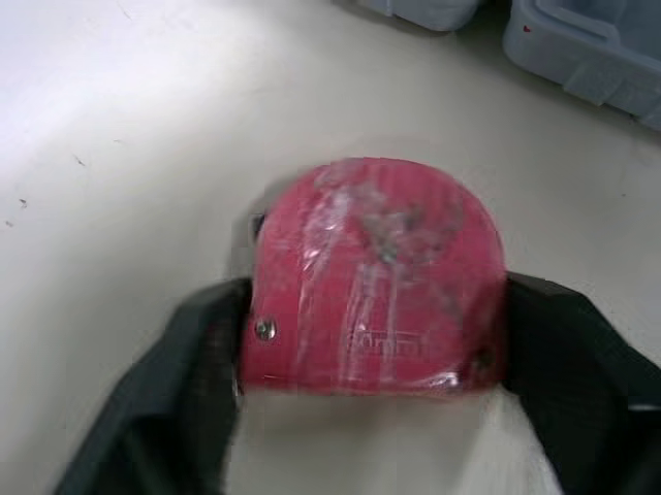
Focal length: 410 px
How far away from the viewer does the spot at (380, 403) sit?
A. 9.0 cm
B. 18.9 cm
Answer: A. 9.0 cm
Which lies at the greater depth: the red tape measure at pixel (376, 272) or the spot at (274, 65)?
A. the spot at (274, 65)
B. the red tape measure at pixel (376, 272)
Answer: A. the spot at (274, 65)
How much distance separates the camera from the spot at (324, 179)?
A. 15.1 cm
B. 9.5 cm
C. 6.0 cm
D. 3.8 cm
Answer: B. 9.5 cm
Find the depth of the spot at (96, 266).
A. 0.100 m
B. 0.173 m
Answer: A. 0.100 m
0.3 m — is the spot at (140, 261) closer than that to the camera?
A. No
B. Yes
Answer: B. Yes
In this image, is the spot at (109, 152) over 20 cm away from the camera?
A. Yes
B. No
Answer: B. No
